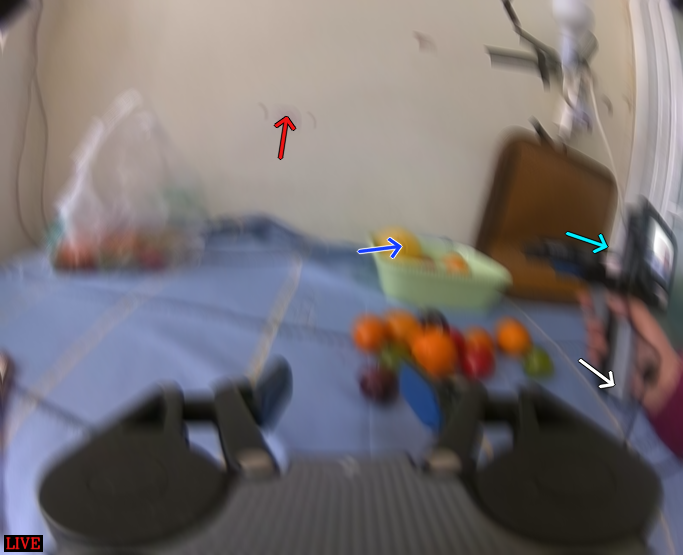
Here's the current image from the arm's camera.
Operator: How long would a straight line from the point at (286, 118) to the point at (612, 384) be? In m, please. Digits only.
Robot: 0.538
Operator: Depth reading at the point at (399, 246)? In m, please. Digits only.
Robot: 0.428
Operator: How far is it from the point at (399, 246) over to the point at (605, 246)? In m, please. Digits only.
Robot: 0.566
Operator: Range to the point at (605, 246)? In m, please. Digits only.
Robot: 0.574
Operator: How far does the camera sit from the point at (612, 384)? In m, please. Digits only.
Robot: 0.217
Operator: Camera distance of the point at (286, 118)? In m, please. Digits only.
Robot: 0.426
